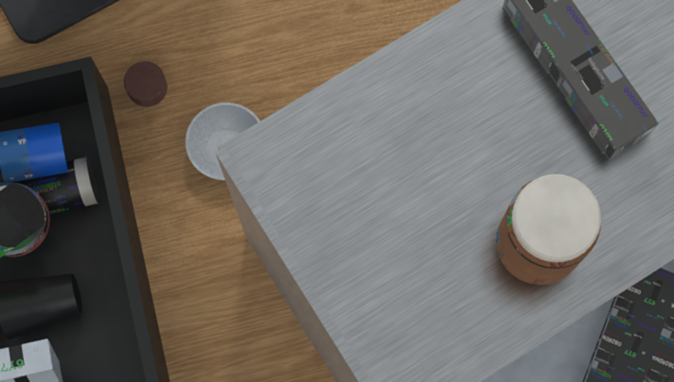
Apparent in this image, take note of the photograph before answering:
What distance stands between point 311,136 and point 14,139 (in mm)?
461

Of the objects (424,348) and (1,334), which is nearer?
(424,348)

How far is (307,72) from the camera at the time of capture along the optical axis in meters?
1.726

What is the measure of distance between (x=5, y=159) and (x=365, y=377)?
0.573 meters

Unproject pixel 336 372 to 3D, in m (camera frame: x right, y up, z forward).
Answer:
(0.000, -0.197, 1.492)

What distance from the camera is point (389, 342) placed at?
1243mm

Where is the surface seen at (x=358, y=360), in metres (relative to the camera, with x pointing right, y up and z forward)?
(0.020, -0.154, 1.239)

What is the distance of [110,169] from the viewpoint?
157.5 centimetres

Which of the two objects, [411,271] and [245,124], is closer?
[411,271]

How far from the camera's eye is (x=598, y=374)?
1.336 metres

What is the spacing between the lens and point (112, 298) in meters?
1.659

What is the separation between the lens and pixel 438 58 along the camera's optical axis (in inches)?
51.38

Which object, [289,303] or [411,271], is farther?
[289,303]

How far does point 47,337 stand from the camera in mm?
1648

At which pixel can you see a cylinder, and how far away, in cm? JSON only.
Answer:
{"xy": [145, 83], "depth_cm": 169.4}

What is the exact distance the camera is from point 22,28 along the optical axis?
5.682 ft

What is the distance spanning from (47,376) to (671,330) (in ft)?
2.250

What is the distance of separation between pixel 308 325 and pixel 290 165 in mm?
266
